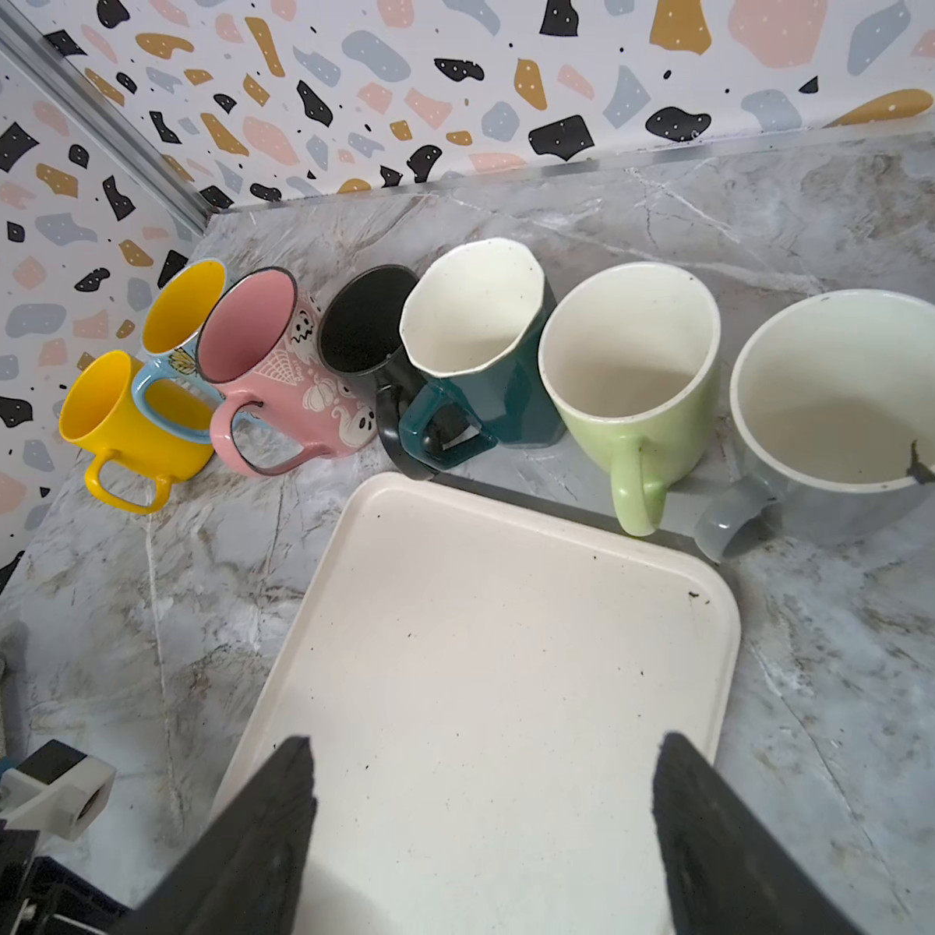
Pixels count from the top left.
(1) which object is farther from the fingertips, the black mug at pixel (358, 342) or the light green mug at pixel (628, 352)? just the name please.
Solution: the black mug
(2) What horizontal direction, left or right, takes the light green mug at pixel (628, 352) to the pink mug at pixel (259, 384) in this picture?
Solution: left
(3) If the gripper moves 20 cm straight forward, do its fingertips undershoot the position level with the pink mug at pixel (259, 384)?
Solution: yes
